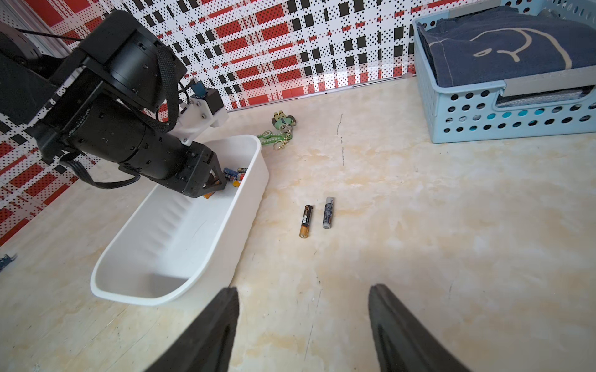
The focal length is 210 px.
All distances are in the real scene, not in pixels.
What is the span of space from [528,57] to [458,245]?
0.220 m

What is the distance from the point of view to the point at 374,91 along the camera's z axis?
462mm

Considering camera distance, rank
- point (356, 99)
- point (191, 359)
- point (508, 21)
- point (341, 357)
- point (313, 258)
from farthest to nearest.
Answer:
point (356, 99) → point (508, 21) → point (313, 258) → point (341, 357) → point (191, 359)

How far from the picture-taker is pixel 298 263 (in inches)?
9.87

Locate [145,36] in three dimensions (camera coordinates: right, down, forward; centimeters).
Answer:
(-14.7, -13.5, 20.3)

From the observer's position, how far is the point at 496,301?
176 mm

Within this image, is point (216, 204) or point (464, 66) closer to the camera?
point (464, 66)

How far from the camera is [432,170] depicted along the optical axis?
0.918 feet

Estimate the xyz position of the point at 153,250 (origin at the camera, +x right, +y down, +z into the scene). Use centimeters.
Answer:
(-21.0, 8.8, 30.9)

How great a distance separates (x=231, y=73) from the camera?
603 mm

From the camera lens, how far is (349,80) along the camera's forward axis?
0.552 meters

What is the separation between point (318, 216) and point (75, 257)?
0.446 meters

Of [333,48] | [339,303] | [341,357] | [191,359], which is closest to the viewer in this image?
[191,359]

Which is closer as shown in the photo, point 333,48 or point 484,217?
point 484,217

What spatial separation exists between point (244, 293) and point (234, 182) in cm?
18.9

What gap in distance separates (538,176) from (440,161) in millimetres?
95

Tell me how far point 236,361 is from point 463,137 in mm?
369

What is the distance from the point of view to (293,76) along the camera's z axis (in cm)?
57.5

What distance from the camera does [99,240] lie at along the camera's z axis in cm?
39.7

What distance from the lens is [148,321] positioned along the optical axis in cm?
25.9

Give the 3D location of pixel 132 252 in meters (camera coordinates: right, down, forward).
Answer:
(-0.221, 0.082, 0.284)

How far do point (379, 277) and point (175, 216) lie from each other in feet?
1.035

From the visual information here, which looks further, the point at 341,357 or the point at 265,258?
the point at 265,258
